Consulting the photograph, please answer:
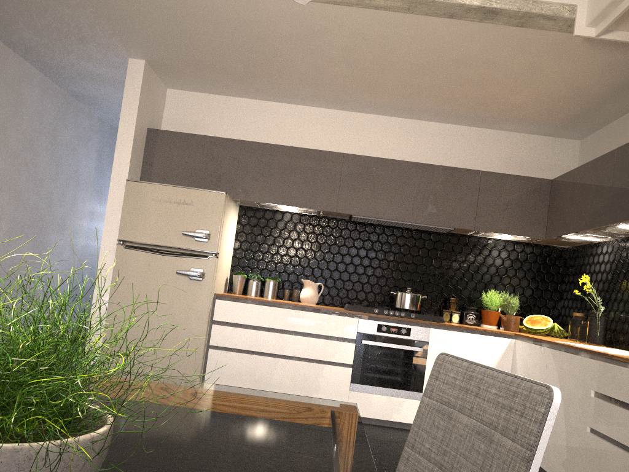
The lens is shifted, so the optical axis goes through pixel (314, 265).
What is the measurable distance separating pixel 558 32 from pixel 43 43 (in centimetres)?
389

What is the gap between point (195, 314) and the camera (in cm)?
435

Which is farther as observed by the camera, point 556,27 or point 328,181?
point 328,181

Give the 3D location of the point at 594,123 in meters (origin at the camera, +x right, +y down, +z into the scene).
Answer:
(2.37, -1.20, 4.61)

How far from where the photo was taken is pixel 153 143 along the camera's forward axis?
4.78 metres

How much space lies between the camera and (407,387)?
14.4 feet

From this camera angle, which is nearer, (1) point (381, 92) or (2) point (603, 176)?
(2) point (603, 176)

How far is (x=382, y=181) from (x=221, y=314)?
5.86ft

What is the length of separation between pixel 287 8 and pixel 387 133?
6.47 feet

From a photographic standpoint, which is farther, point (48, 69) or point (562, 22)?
point (48, 69)

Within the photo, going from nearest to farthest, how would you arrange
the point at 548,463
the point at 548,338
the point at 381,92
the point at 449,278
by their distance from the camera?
the point at 548,463
the point at 548,338
the point at 381,92
the point at 449,278

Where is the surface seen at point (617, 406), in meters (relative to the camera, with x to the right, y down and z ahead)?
(1.57, 0.73, 2.82)

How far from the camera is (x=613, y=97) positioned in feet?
13.2

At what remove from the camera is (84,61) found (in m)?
4.75

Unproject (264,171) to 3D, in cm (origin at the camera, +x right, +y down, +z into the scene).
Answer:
(-44, -82, 475)

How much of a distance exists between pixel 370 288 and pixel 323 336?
82cm

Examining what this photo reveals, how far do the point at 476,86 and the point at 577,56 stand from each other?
0.80 meters

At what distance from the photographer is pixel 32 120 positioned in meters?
5.15

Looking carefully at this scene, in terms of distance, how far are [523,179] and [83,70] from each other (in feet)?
13.3

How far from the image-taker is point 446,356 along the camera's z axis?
4.14ft

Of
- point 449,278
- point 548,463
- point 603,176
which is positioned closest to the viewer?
point 548,463

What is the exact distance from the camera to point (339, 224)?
5061 millimetres

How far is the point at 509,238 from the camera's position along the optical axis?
4.89 metres
